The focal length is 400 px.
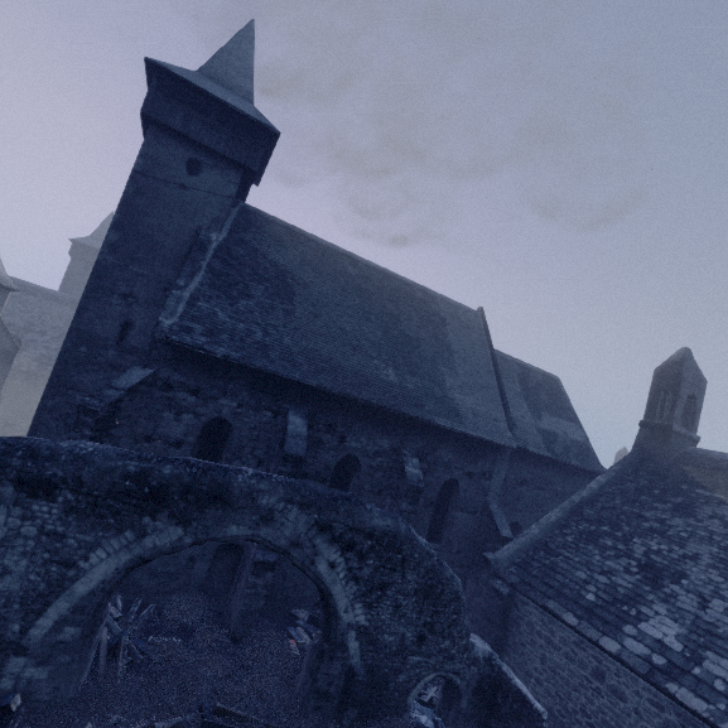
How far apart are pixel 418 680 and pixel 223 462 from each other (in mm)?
7489

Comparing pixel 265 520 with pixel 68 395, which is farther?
pixel 68 395

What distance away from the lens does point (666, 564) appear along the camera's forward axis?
11.3 m

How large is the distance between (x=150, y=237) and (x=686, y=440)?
69.3 ft

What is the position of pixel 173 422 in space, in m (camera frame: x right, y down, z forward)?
(-5.32, 1.64, 11.42)

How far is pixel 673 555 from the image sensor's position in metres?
11.5

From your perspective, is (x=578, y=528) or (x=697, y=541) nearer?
(x=697, y=541)

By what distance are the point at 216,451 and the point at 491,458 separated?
402 inches

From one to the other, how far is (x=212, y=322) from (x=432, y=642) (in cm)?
1028

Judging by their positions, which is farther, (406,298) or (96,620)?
(406,298)

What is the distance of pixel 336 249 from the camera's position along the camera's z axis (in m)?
17.6

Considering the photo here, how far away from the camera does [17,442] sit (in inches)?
283

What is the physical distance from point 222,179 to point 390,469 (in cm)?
1172

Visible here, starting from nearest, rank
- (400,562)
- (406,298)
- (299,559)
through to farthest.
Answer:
(299,559) → (400,562) → (406,298)

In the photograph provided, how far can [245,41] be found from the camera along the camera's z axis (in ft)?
52.9

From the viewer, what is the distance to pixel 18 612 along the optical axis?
6.87 metres

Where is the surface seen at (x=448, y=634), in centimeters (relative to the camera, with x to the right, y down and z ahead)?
(201, 640, 937)

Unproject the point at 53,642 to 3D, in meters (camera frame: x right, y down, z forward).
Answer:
(-5.38, 4.85, 7.04)

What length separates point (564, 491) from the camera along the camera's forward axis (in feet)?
58.6

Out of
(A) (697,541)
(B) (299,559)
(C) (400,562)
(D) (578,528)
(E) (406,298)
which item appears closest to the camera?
(B) (299,559)

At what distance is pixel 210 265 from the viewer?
13.5m

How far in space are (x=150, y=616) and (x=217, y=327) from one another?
8.02 metres

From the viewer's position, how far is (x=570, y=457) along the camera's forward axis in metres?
17.8
